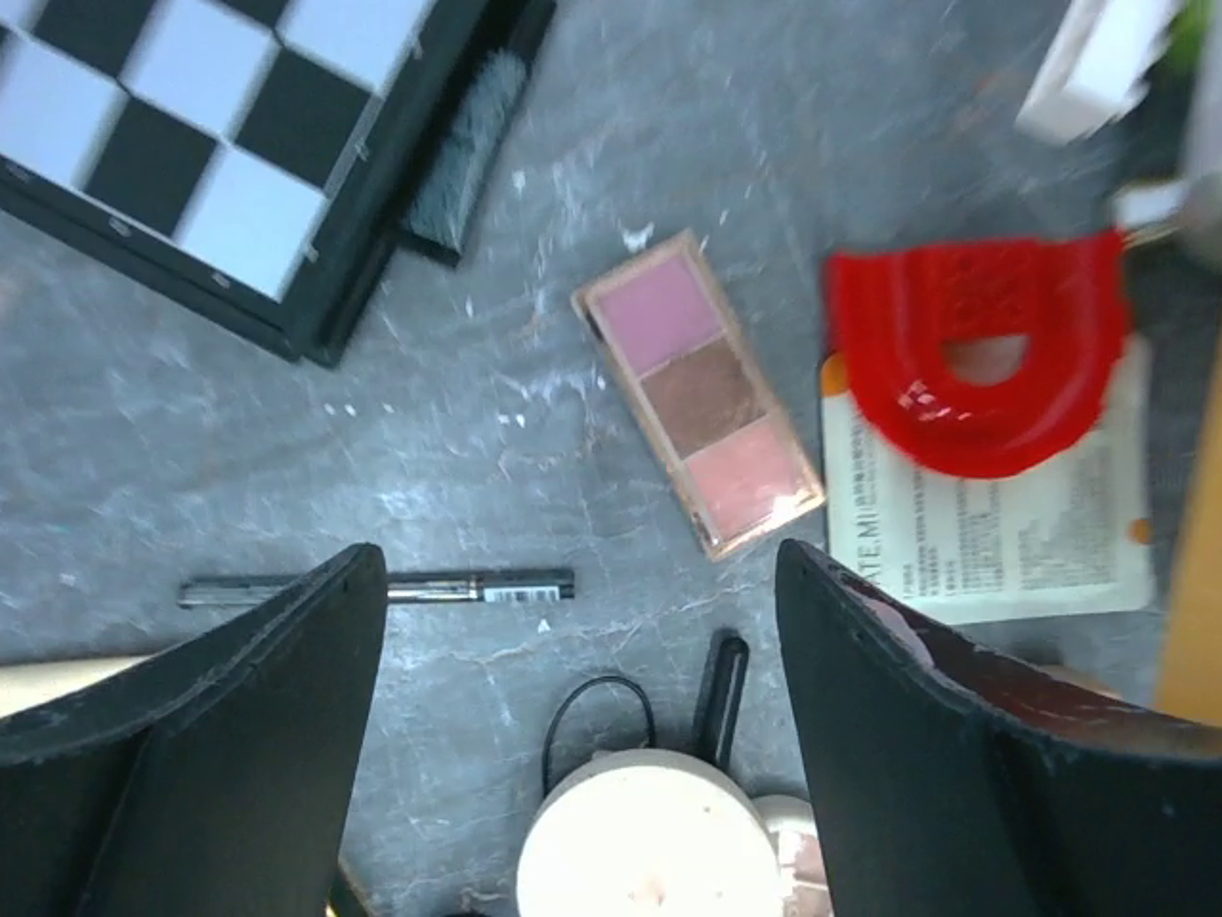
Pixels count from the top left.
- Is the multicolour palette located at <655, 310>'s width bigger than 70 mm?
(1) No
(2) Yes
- (1)
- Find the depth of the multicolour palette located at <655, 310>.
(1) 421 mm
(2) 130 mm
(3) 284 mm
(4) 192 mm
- (3)
